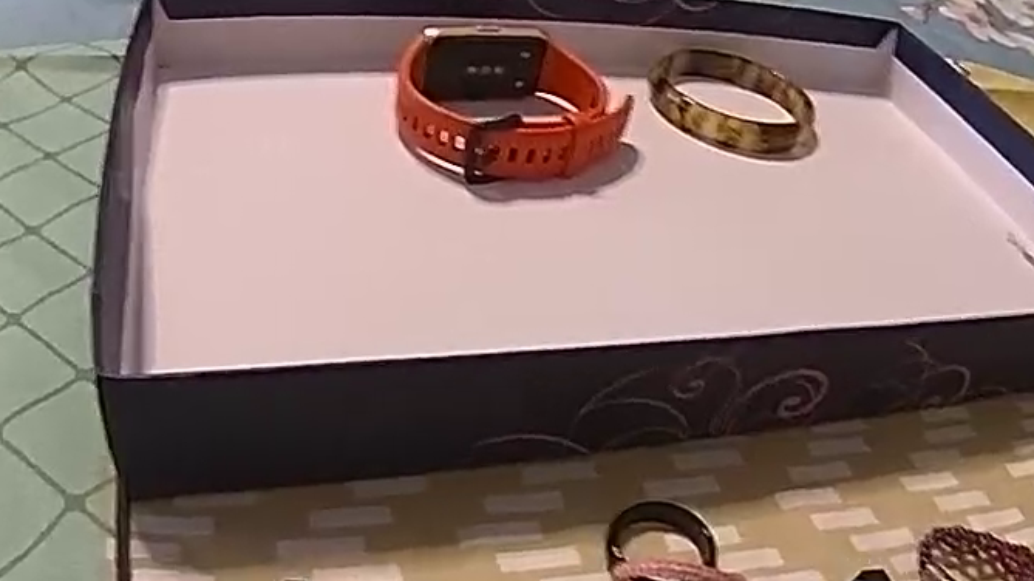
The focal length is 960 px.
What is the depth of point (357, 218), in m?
0.25
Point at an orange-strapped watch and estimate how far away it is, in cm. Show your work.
Location: (456, 67)
Edge pixels: (396, 106), (631, 106)
Apparent size = 631 − 396 = 235 px
True size ≈ 7.1 cm
Depth = focal length × true size ÷ apparent size = 960 × 7.1 ÷ 235 = 29.0 cm
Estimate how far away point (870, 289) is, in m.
0.27
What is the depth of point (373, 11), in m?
0.30
